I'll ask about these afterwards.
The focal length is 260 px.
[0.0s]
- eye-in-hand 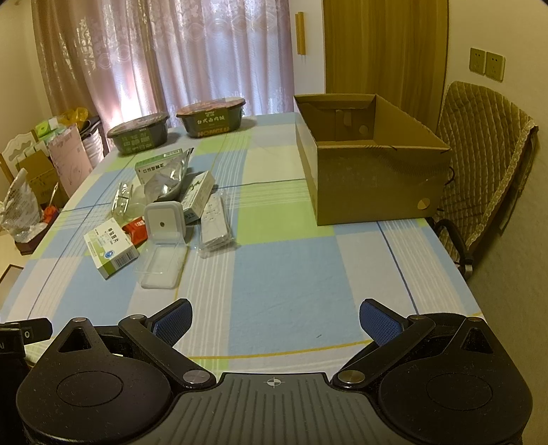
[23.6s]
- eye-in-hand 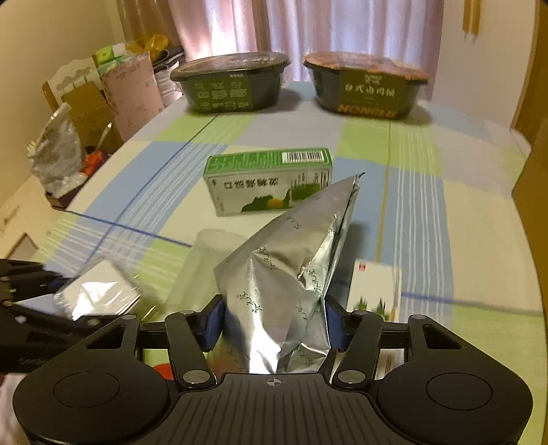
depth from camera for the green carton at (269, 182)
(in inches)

Close to 9.3 in.

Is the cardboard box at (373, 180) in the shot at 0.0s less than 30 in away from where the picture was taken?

yes

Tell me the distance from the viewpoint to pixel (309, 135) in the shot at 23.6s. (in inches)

I'd say 14.3 in.

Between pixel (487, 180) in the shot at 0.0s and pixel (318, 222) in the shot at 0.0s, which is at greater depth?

That's pixel (487, 180) in the shot at 0.0s.

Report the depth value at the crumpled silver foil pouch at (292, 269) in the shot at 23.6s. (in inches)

5.0 in from the camera.

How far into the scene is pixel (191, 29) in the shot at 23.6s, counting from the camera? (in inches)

About 45.4 in.

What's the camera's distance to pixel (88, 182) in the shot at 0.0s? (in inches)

Around 24.6 in.

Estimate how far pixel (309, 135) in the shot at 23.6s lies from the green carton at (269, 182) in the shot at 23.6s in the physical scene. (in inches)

approx 6.4 in

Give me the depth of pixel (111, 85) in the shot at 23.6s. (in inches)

Maybe 31.6 in.

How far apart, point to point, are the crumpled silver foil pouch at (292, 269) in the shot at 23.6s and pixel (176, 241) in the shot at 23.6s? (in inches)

About 6.5 in, straight-line.

